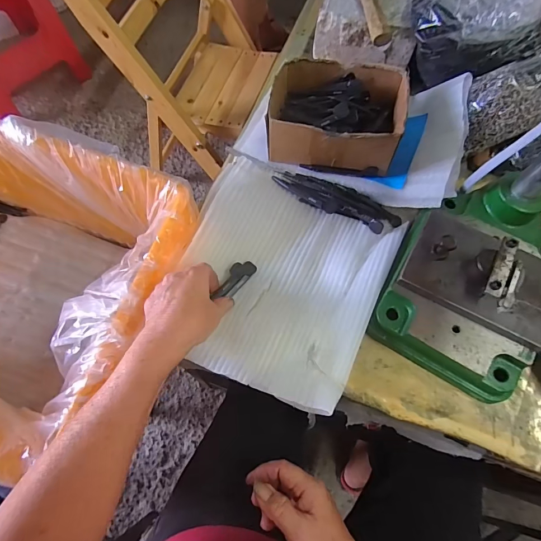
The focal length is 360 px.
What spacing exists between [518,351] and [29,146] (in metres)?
0.59

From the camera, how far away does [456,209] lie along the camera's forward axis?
17.66 inches

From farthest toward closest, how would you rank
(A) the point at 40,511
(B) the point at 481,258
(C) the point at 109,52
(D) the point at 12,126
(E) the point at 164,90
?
(E) the point at 164,90
(C) the point at 109,52
(D) the point at 12,126
(B) the point at 481,258
(A) the point at 40,511

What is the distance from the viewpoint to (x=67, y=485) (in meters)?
0.24

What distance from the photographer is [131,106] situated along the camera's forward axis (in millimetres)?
1217

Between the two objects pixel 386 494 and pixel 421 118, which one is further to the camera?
pixel 421 118

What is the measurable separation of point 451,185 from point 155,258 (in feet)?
1.20

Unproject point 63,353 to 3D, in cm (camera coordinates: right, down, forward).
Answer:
(-22.6, 9.1, 38.2)

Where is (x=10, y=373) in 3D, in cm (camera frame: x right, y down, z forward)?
(-37.7, 15.0, 50.4)

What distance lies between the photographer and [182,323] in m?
0.31

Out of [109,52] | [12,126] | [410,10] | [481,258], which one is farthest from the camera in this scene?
[109,52]

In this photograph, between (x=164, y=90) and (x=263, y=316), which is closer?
(x=263, y=316)

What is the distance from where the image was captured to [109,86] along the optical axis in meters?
1.24

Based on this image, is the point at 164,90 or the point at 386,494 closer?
the point at 386,494

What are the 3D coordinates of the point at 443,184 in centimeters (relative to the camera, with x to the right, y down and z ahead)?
(20.4, -10.0, 44.3)

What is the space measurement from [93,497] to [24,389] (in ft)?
1.19

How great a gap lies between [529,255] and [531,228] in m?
0.06

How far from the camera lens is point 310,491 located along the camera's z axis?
0.31 metres

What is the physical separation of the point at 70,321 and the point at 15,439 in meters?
0.12

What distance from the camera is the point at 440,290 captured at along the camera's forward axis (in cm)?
37.9

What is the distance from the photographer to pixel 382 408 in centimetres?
35.9

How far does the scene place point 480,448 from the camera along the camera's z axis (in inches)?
13.99

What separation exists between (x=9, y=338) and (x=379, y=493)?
1.851 feet
